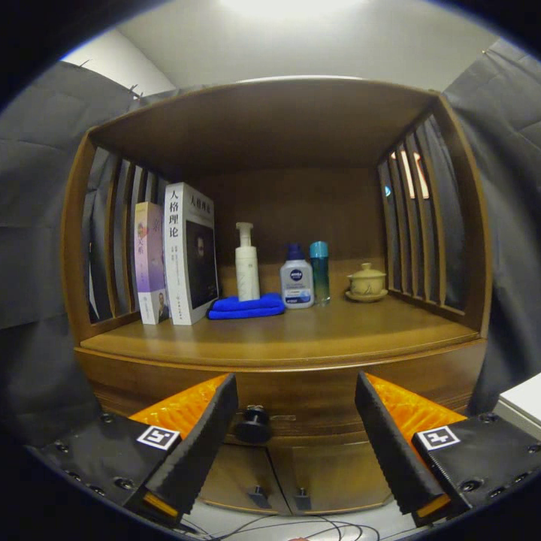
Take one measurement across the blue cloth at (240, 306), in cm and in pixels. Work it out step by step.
Actual size ≈ 13.4 cm
Edges: (210, 310), (283, 302)
Size in pixels = √((283 - 210)² + (310 - 302)²) = 73 px
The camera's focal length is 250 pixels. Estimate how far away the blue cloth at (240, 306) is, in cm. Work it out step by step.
Distance = focal length × actual size / size in pixels = 250 × 13.4 / 73 = 45.9 cm
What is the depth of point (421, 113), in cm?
27.0
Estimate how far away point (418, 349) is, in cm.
23.8
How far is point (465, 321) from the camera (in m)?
0.256
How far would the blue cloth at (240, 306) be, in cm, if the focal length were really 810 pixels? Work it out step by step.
Distance = focal length × actual size / size in pixels = 810 × 13.4 / 73 = 148.7 cm
